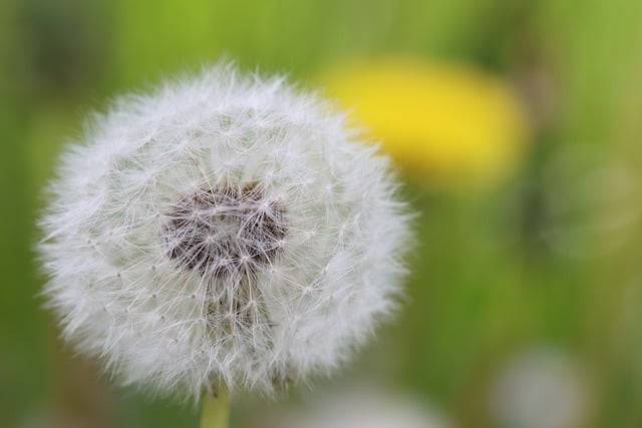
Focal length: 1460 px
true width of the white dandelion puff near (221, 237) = 1.7 inches
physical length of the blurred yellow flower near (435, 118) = 1.6 inches
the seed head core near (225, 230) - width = 0.5 inches
